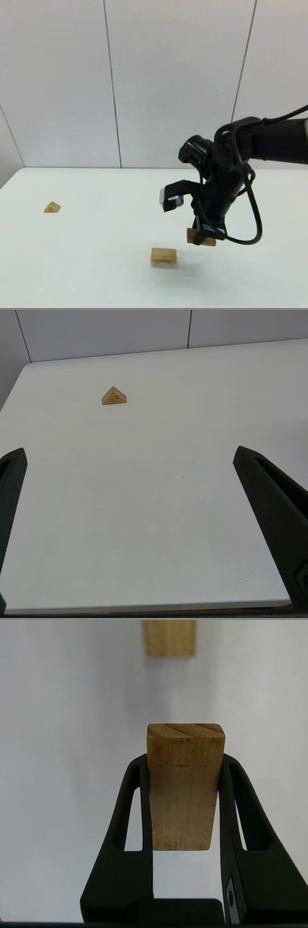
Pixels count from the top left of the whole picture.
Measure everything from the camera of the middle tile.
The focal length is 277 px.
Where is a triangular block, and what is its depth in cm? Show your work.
Position in the image: (113, 397)
Opposite edges: (103, 396), (124, 394)
Apparent size = √((124 − 103)² + (396 − 394)²) = 21 px
Physical size ≈ 4.0 cm
Depth = focal length × physical size ÷ apparent size = 277 × 4.0 ÷ 21 = 52.8 cm
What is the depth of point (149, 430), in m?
0.464
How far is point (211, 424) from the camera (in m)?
0.461
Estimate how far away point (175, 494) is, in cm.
36.3
